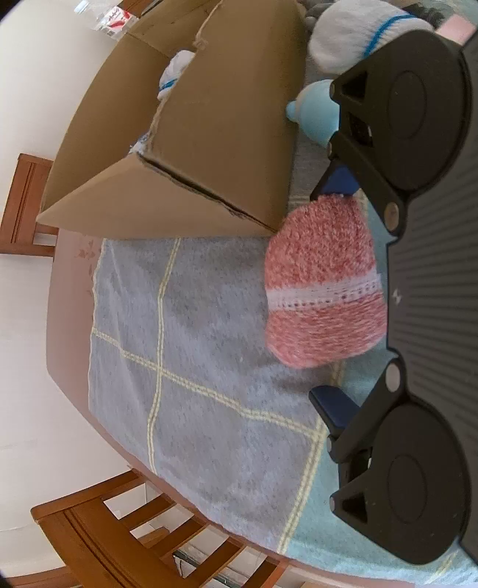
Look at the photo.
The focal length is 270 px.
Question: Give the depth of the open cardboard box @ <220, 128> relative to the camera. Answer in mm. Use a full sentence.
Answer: The depth at the open cardboard box @ <220, 128> is 104 mm.

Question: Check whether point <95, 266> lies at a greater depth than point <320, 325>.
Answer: yes

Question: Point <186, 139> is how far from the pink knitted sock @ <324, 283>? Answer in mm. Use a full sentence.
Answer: Measured in 3D, the distance from the pink knitted sock @ <324, 283> to point <186, 139> is 85 mm.

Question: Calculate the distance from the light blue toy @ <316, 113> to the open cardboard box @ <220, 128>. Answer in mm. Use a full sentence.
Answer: The vector from the light blue toy @ <316, 113> to the open cardboard box @ <220, 128> has a length of 60 mm.

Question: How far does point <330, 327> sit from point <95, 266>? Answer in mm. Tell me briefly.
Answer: Straight-line distance, point <95, 266> to point <330, 327>: 319 mm.

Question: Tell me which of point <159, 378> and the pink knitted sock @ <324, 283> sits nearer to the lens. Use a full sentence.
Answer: Comparing how far point <159, 378> and the pink knitted sock @ <324, 283> are from the camera, the nearer is the pink knitted sock @ <324, 283>.

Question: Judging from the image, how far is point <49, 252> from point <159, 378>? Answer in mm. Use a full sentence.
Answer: A string stretched from point <49, 252> to point <159, 378> would measure 857 mm.

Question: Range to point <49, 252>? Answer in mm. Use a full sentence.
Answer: The z-distance from the camera to point <49, 252> is 771 mm.

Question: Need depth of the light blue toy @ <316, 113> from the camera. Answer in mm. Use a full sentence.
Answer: The light blue toy @ <316, 113> sits 123 mm from the camera.

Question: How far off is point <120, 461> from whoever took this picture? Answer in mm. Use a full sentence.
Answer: Measured from the camera, point <120, 461> is 1128 mm away.

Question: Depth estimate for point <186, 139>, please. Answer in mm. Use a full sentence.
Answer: Judging by eye, point <186, 139> is 92 mm from the camera.

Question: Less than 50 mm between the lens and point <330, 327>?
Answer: no

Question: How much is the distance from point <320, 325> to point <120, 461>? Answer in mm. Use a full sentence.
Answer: Going straight from point <320, 325> to point <120, 461> covers 1485 mm.

